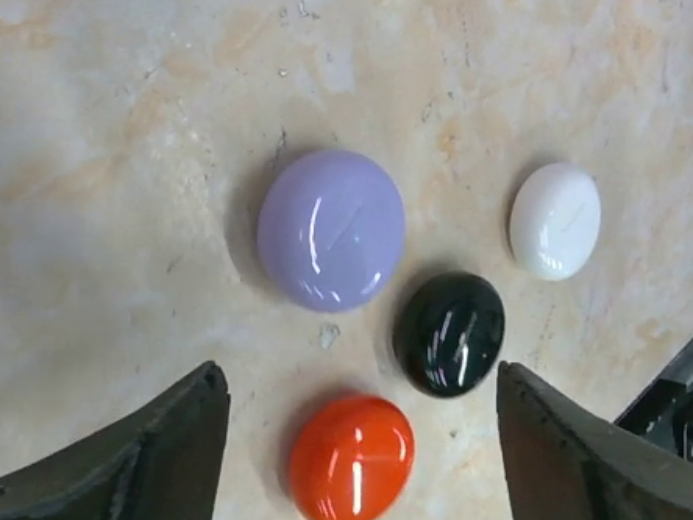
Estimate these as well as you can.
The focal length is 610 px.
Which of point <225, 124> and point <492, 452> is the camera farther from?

point <492, 452>

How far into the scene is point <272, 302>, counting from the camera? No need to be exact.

191 mm

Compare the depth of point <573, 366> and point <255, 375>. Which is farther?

point <573, 366>

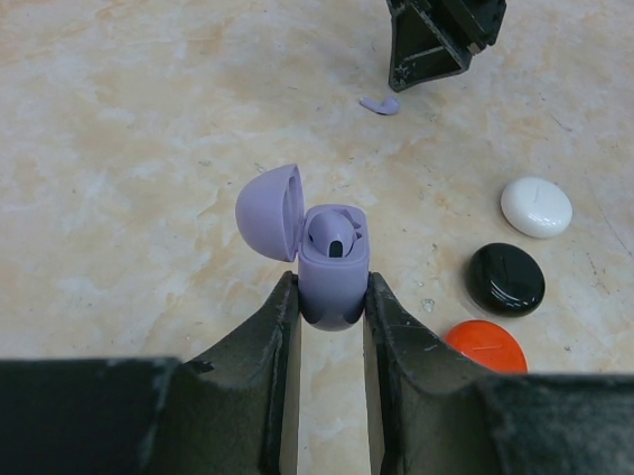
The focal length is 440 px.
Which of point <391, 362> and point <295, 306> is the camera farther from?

point <295, 306>

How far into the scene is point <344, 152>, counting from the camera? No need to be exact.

326 mm

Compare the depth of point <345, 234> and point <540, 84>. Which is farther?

point <540, 84>

